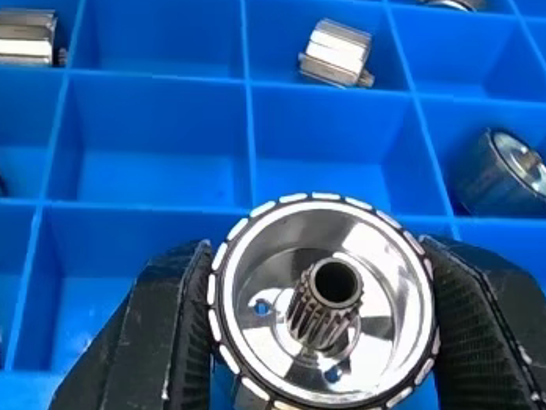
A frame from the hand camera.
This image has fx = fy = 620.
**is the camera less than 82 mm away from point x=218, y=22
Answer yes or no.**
No.

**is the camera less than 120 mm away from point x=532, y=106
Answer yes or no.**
No.

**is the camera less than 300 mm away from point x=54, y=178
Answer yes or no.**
Yes.

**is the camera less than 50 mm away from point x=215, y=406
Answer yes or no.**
No.

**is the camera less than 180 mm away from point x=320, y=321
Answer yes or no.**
Yes.

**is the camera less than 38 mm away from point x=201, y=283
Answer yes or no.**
No.

